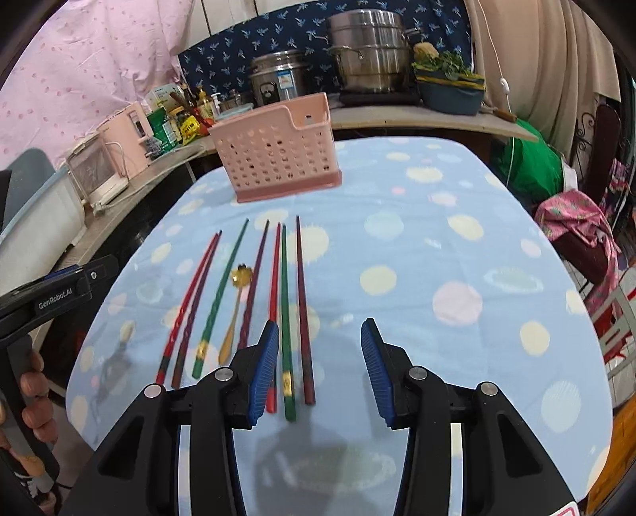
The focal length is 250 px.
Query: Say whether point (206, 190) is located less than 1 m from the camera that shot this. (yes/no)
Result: Yes.
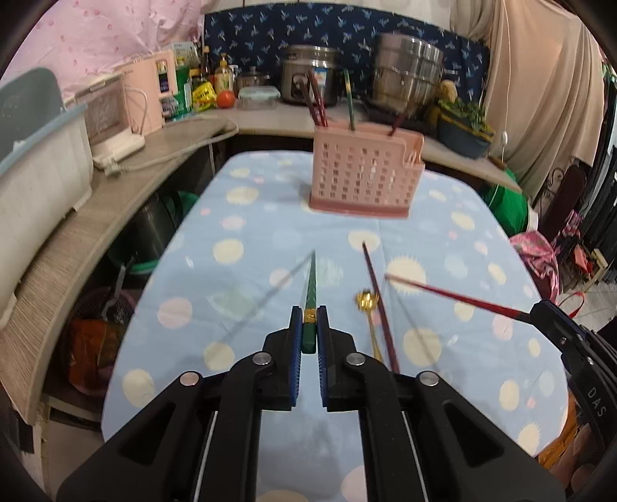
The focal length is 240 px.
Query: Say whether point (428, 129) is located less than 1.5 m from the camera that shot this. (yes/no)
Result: Yes.
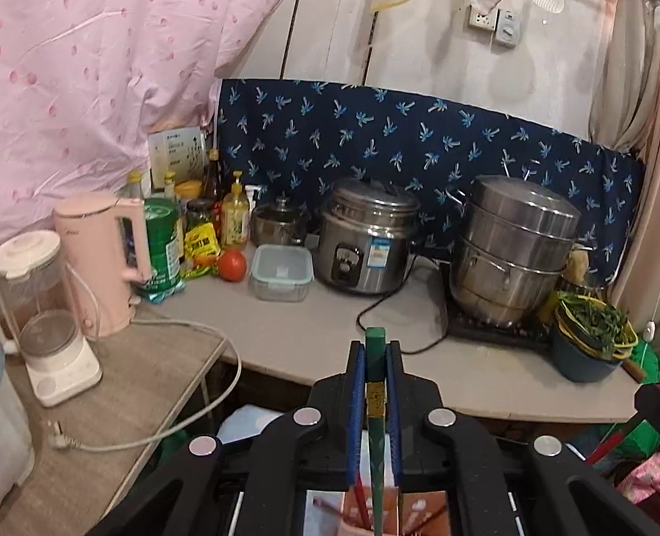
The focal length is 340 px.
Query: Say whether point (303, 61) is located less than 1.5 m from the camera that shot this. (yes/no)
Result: Yes.
